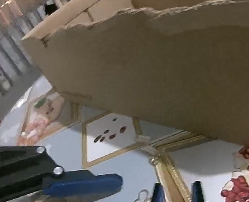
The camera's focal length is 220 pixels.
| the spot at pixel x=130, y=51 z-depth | 5 inches. |
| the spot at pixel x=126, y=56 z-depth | 5 inches. |
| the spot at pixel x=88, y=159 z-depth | 8 inches. |
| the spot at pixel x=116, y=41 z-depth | 5 inches. |
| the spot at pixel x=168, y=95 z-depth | 6 inches. |
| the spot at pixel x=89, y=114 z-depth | 10 inches. |
